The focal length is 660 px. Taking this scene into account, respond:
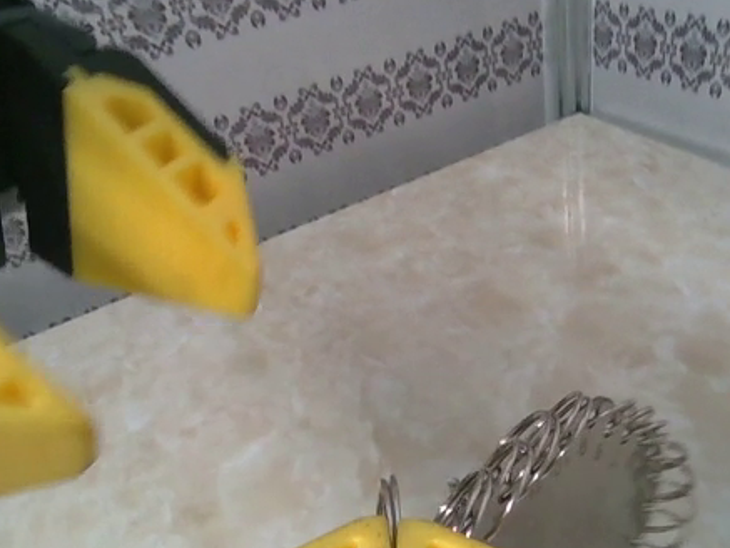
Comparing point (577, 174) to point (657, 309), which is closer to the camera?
point (657, 309)

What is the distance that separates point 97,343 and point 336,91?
0.33m

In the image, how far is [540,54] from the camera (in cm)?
74.8

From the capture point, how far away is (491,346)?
0.44 meters

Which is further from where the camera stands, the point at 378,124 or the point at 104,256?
the point at 378,124

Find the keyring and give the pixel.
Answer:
[577, 475]

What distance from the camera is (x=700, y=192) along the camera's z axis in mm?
543

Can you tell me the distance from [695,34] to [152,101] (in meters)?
0.60

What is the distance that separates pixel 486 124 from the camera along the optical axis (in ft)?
2.48

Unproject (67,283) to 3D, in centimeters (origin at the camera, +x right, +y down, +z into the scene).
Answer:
(-27.8, 0.9, 62.5)

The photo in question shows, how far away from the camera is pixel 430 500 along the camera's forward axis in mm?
348

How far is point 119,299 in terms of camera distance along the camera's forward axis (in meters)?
0.65

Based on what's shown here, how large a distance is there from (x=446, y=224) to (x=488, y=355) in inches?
7.13

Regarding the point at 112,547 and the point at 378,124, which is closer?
the point at 112,547

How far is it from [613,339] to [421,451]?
0.490ft

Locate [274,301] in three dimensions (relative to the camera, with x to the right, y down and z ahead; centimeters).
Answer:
(-7.3, 2.3, 53.8)

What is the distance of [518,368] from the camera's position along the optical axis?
1.366 feet

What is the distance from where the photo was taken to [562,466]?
129 millimetres
